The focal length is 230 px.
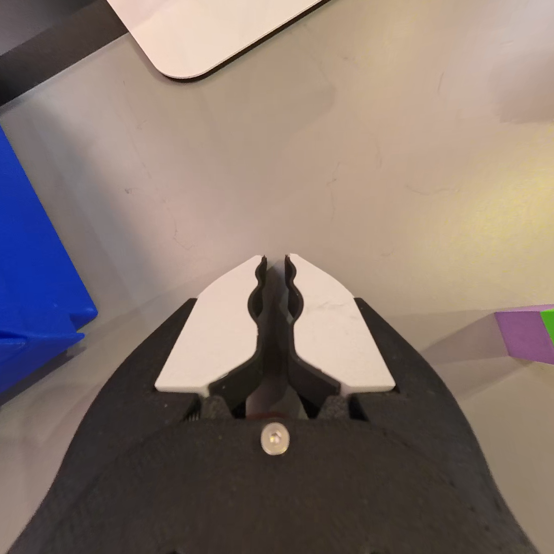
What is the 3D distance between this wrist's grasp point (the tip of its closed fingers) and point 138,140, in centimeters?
13.7

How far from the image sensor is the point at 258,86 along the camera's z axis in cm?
17.1

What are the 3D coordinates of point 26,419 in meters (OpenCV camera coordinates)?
(-0.150, 0.086, 0.140)

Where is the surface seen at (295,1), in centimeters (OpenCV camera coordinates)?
(1.4, -20.9, 17.6)

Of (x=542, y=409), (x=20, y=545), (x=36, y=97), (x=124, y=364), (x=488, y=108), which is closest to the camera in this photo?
(x=20, y=545)

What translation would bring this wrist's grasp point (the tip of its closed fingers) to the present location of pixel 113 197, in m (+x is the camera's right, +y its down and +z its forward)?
(-0.115, -0.045, 0.020)

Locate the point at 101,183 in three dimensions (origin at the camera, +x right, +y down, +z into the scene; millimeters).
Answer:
(-125, -66, 165)

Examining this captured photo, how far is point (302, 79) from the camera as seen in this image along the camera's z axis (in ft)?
0.56

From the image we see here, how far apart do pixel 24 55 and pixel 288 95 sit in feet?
0.73

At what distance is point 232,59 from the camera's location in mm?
177

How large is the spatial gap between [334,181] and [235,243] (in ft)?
0.26

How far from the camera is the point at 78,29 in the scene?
7.54 inches

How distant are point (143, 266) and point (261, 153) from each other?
110mm

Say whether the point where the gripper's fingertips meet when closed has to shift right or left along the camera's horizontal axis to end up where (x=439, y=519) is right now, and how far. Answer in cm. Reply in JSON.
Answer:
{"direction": "right", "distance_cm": 2.7}

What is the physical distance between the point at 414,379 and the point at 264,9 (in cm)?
26.2

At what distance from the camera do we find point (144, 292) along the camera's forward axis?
149mm

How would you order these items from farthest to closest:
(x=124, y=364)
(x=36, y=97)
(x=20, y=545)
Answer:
1. (x=36, y=97)
2. (x=124, y=364)
3. (x=20, y=545)

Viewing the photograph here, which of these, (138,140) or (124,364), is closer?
(124,364)

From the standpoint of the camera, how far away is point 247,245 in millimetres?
150

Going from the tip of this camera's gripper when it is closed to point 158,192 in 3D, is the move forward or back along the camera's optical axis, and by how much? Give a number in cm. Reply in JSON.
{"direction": "forward", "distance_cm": 1.8}

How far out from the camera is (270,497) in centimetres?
4.1

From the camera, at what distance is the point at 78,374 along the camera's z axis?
0.467 feet

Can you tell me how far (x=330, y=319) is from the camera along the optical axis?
0.274ft

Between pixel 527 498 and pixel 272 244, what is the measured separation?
187mm

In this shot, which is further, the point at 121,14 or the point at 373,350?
the point at 121,14

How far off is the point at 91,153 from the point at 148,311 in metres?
0.13

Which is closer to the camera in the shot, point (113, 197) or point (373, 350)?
point (373, 350)
